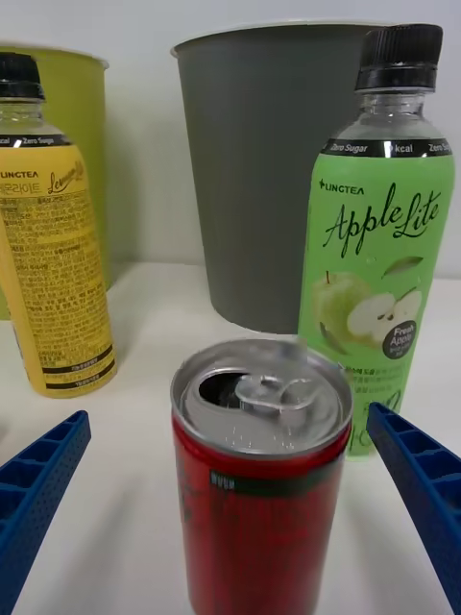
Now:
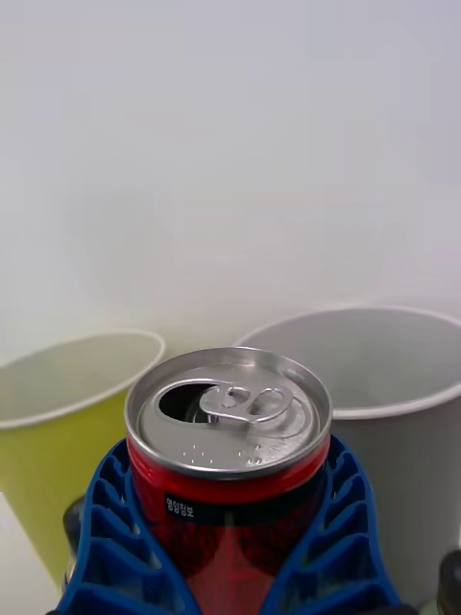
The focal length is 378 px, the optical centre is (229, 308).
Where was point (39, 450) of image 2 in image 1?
out of view
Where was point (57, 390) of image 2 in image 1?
out of view
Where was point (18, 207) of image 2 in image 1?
out of view
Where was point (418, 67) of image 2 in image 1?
out of view
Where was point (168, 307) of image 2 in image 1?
[114, 52]
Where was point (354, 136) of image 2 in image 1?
out of view
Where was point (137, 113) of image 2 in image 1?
out of view
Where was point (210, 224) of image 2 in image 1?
out of view
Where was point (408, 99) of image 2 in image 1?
out of view
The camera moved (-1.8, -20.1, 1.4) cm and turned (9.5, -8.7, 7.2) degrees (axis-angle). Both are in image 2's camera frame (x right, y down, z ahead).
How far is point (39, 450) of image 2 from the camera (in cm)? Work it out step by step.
In image 1: out of view, so can't triangulate
Estimated depth ≈ 30.4 cm
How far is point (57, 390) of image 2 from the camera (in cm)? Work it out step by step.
In image 1: out of view, so can't triangulate
Estimated depth ≈ 43.1 cm
